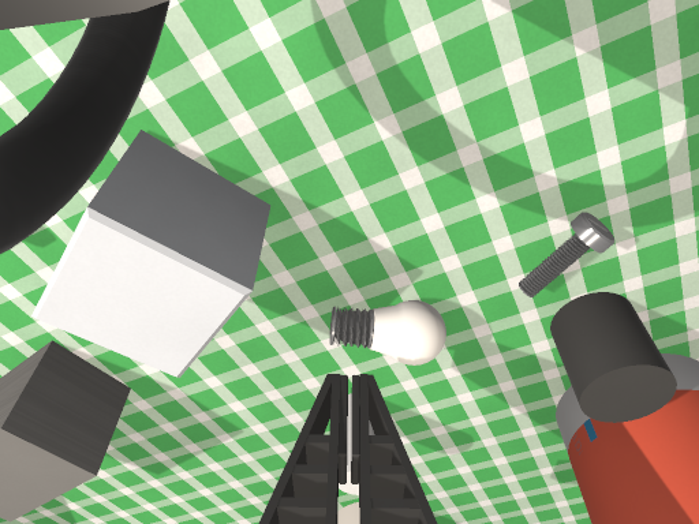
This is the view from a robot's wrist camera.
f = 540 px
The depth of the bulb at <392, 330> is 15.3 cm.
The 3D distance between the block at <53, 427> and the bolt at <571, 251> comes to 15.9 cm.
As the crow flies, the cube at <157, 258> to the cylinder at <610, 359> is 11.8 cm.
Comparing how far the cube at <157, 258> and the cylinder at <610, 359> are from the camera, the nearer is the cube.
Between the spot at pixel <665, 138> and the spot at pixel <610, 277>, the one that lies farther from the camera is the spot at pixel <610, 277>.
Looking through the camera, the bolt at <571, 251> is about 14.3 cm away.
In this image, the depth of the block at <53, 427> is roughly 16.3 cm.
